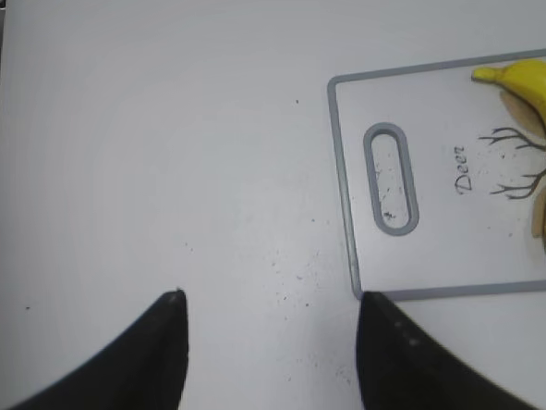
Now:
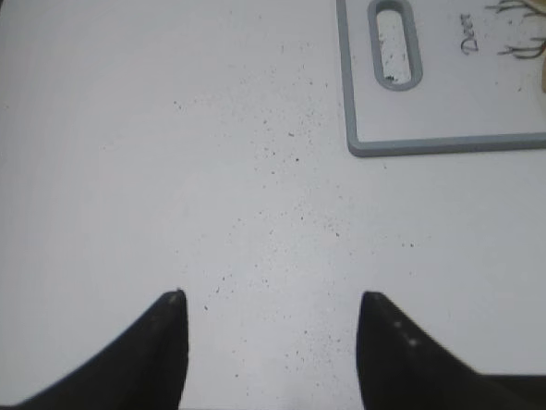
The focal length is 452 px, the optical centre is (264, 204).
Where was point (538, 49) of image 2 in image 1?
[529, 188]
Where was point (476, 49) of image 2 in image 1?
[469, 188]
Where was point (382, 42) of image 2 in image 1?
[378, 173]
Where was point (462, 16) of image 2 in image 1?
[456, 149]
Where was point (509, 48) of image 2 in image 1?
[501, 187]
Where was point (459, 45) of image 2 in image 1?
[454, 183]
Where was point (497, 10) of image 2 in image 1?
[490, 141]
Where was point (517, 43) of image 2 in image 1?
[510, 180]
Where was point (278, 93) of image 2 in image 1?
[284, 232]
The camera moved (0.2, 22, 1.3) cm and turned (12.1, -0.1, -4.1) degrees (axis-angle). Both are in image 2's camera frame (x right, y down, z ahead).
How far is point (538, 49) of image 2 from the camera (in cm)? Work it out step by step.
Match in image 1: (529, 188)
Lens distortion: small
Without the rotation = (529, 188) rotated by (-12.1, 0.1, 4.1) degrees = (532, 304)
Parallax in y = 304 - 49 = 255 px
Pixels from centre = 304 - 204 = 100 px
Depth = (focal length * move down - pixels from centre * move ahead) / parallax = (452 * 22 - 100 * 1.3) / 255 = (9944 - 130) / 255 = 9814 / 255 = 38.5 cm
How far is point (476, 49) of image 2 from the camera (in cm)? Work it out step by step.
Match in image 1: (469, 188)
Lens distortion: small
Without the rotation = (469, 188) rotated by (-12.1, 0.1, 4.1) degrees = (471, 299)
Parallax in y = 299 - 49 = 250 px
Pixels from centre = 299 - 204 = 95 px
Depth = (focal length * move down - pixels from centre * move ahead) / parallax = (452 * 22 - 95 * 1.3) / 250 = (9944 - 123.5) / 250 = 9820.5 / 250 = 39.3 cm
